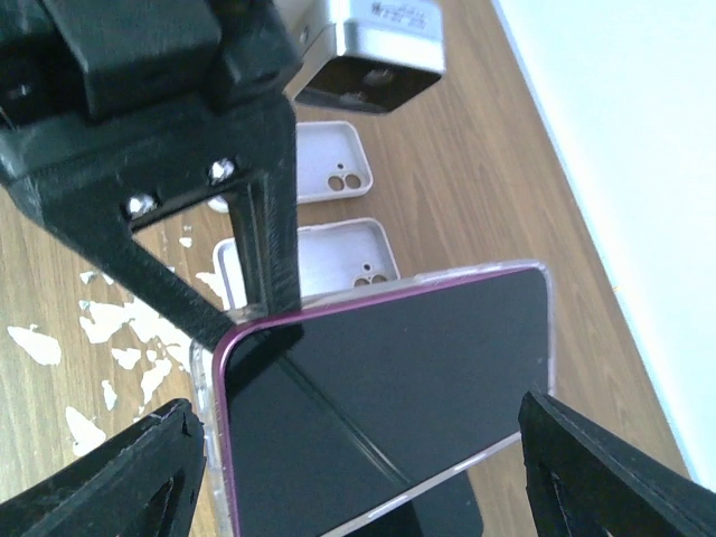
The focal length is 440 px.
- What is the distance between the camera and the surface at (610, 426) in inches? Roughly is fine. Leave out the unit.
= 17
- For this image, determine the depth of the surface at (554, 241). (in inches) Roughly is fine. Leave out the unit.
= 19
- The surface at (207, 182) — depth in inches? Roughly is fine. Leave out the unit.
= 4
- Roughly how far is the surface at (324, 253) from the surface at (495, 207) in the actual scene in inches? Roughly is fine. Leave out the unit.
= 8
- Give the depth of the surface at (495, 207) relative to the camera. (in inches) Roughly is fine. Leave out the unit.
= 19
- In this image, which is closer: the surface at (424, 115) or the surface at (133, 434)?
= surface at (133, 434)
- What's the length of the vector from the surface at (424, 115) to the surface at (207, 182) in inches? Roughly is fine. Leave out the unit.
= 16
